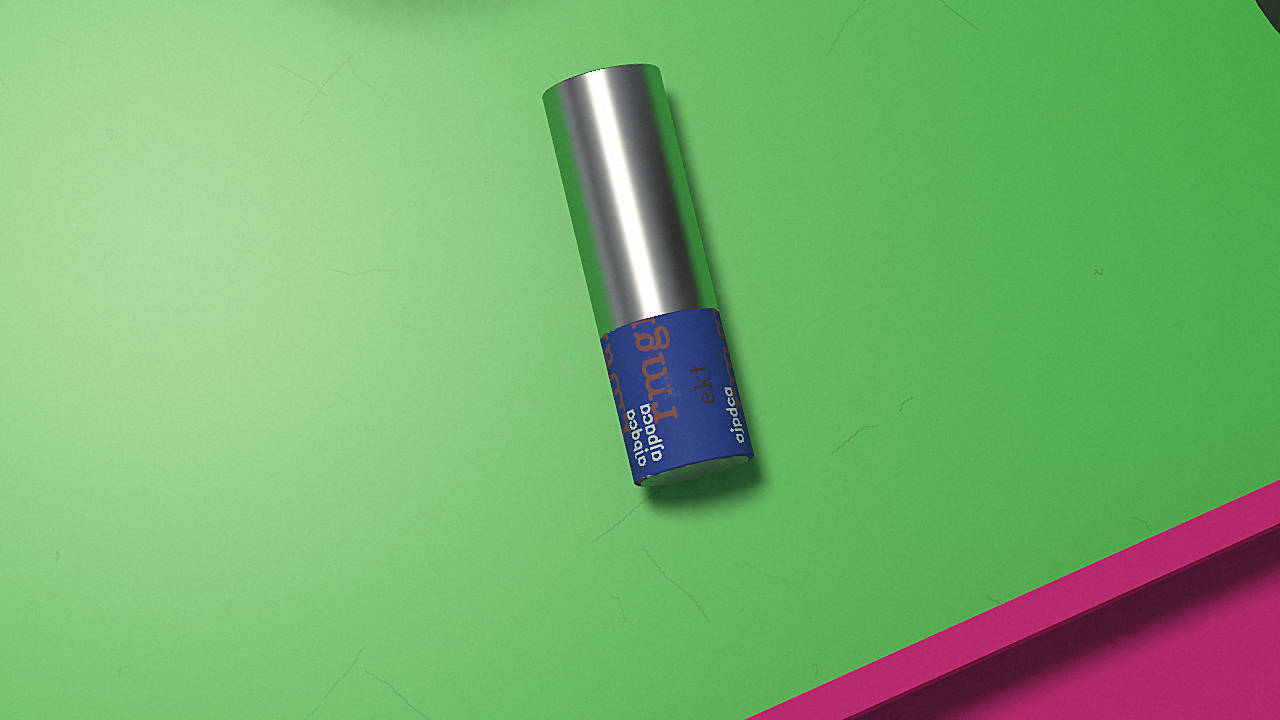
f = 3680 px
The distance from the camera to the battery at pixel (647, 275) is 62.1 cm.
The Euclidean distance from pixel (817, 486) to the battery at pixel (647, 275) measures 4.9 cm.
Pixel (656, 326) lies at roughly 62.0 cm from the camera.
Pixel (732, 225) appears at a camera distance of 64.4 cm.
